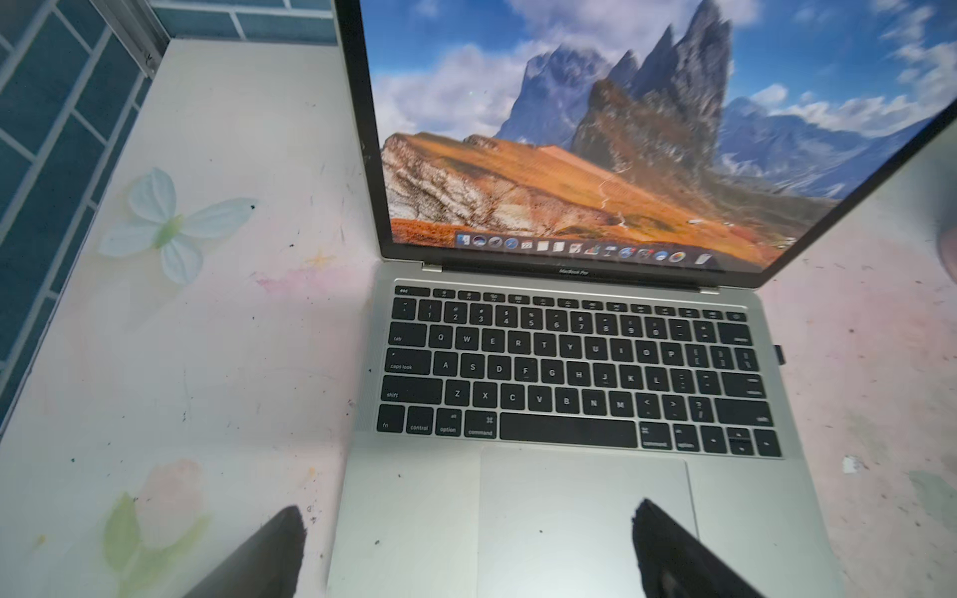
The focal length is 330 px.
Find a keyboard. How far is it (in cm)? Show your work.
Location: (526, 368)
Edges: (385, 358), (762, 382)
Size in the image = √((762 − 385)² + (382 − 358)²) = 378 px
Actual size ≈ 28.0 cm
Distance from the camera = focal length × actual size / size in the image = 330 × 28.0 / 378 = 24.4 cm
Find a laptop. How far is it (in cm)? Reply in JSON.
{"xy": [609, 156], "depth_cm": 19.3}
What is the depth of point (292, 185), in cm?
29.7
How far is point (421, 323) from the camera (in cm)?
24.5
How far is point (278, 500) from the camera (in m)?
0.208
